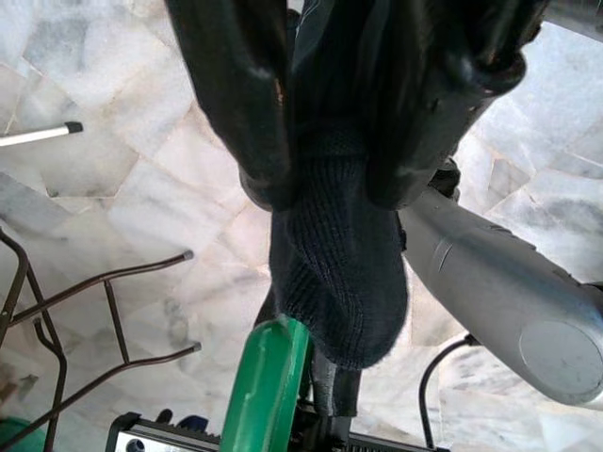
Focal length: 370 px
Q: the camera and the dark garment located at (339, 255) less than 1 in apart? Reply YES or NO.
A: NO.
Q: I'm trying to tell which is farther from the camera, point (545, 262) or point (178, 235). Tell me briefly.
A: Depth comparison of point (545, 262) and point (178, 235): the farther is point (178, 235).
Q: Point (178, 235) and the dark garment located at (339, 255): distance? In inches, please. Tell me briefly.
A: The 3D distance between point (178, 235) and the dark garment located at (339, 255) comes to 41.7 in.
